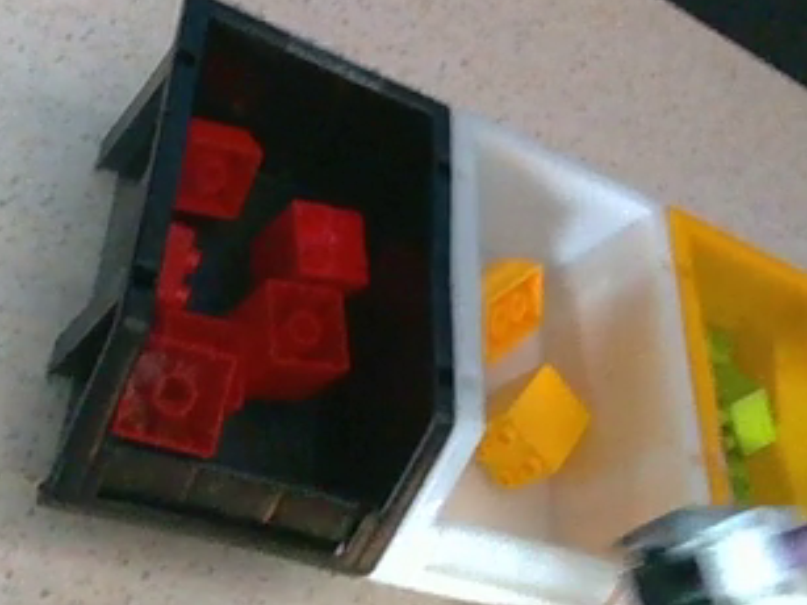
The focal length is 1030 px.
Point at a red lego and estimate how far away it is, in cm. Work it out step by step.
Position in the image: (314, 243)
Opposite edges: (260, 235), (366, 254)
Size in pixels = sqrt((366 - 260)**2 + (254 - 235)**2) = 108 px
Physical size ~ 4.4 cm
Distance = focal length * physical size / size in pixels = 1030 * 4.4 / 108 = 42.0 cm
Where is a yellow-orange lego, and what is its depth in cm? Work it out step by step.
Position in the image: (513, 282)
Opposite edges: (512, 259), (512, 345)
Size in pixels = 345 - 259 = 86 px
Physical size ~ 3.9 cm
Distance = focal length * physical size / size in pixels = 1030 * 3.9 / 86 = 46.7 cm
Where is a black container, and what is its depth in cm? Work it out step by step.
Position in the image: (314, 111)
Opposite edges: (216, 538), (330, 54)
Size in pixels = sqrt((330 - 216)**2 + (538 - 54)**2) = 497 px
Physical size ~ 18.1 cm
Distance = focal length * physical size / size in pixels = 1030 * 18.1 / 497 = 37.5 cm
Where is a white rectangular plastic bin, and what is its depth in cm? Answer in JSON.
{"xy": [529, 551], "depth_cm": 37.8}
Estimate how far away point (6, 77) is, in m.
0.410
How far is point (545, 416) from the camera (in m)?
0.429
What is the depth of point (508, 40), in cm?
60.9
